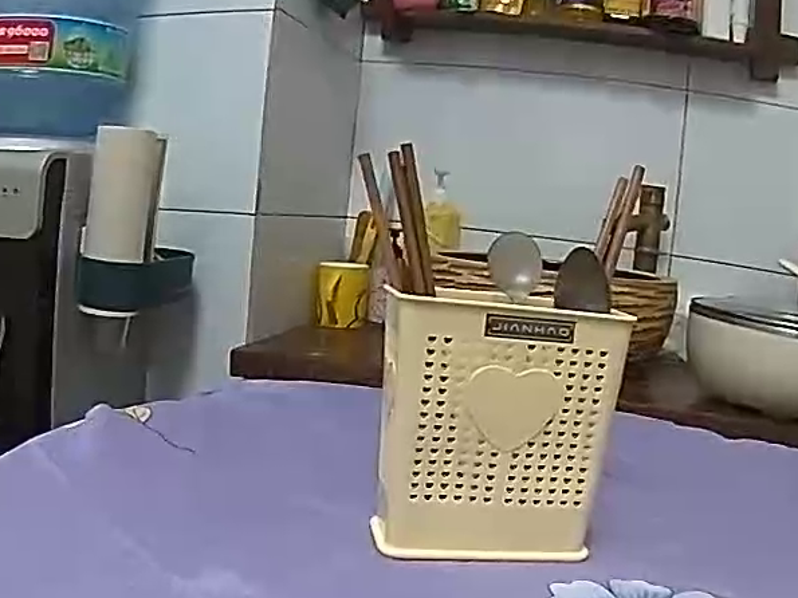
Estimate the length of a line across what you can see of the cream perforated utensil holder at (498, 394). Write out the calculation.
Physical span: about 13.6 cm
Edge pixels: (382, 421), (606, 436)
Span in the image = sqrt((606 - 382)^2 + (436 - 421)^2) = 225 px
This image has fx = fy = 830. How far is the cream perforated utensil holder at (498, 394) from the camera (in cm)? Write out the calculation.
Distance from the camera = focal length * physical span / span in the image = 830 * 13.6 / 225 = 50.2 cm
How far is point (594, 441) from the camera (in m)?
0.488
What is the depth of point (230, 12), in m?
1.075
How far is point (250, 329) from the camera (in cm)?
117.8
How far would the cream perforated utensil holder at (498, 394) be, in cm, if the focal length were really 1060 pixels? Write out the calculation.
Distance from the camera = focal length * physical span / span in the image = 1060 * 13.6 / 225 = 64.1 cm
